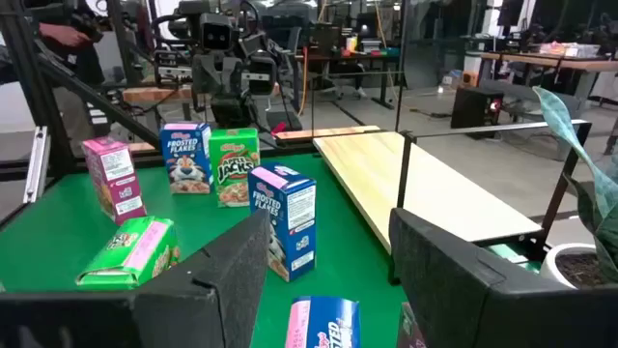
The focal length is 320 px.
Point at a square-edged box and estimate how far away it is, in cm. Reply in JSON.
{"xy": [282, 189], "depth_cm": 31.7}
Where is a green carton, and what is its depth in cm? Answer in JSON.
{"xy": [140, 252], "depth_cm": 22.5}
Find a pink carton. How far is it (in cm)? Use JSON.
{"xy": [106, 151], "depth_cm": 43.3}
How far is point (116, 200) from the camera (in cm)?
45.9
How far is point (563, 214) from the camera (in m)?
1.938
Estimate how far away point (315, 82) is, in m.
4.326
